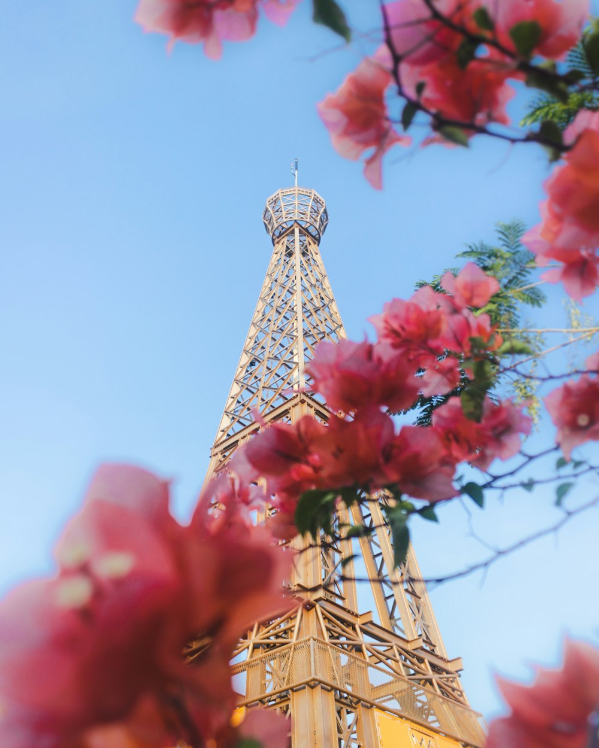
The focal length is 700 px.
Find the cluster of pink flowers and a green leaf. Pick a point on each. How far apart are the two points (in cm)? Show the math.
Cluster of pink flowers: at (395, 385), depth ~ 53.8 cm
Green leaf: at (398, 533), depth ~ 50.3 cm
Difference in the image plane ~ 10.6 cm
Depth difference = 53.8 - 50.3 = 3.5 cm
Total distance = sqrt(difference in the image plane**2 + depth difference**2) = sqrt(10.6**2 + 3.5**2) = 11.2 cm
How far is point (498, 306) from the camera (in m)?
0.759
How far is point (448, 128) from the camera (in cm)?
46.6
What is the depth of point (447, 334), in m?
0.623
